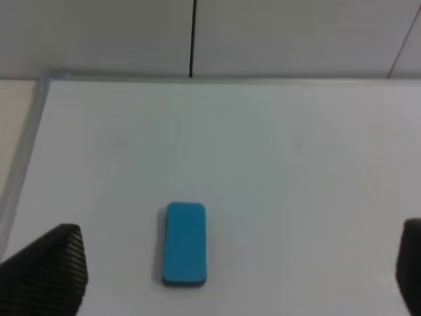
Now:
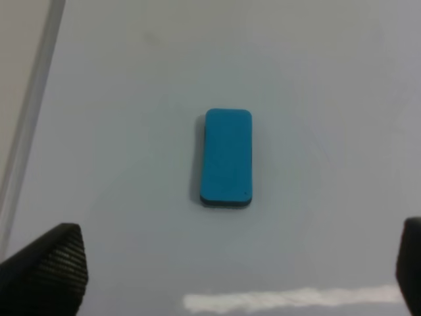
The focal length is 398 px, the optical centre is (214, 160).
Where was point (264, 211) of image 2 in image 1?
[217, 290]
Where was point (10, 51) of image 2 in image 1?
out of view
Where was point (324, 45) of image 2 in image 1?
[263, 146]
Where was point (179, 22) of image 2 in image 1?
[143, 126]
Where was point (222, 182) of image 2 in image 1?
[180, 264]
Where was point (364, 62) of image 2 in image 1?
[295, 160]
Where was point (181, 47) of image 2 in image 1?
[145, 147]
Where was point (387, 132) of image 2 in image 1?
[315, 218]
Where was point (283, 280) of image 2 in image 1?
out of view
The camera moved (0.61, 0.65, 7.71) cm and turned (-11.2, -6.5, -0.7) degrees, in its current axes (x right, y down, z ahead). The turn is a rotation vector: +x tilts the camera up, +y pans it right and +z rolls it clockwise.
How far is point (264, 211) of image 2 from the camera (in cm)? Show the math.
In image 1: (217, 290)
Lens distortion: small
Corrected for the turn = (217, 290) rotated by (11.2, 6.5, 0.7) degrees = (260, 209)
Disparity in x = 260 - 264 = -4 px, too small to triangulate
Depth by eye ~ 36.4 cm
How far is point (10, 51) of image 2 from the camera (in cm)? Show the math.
In image 1: out of view, so can't triangulate
Depth by eye ~ 46.4 cm
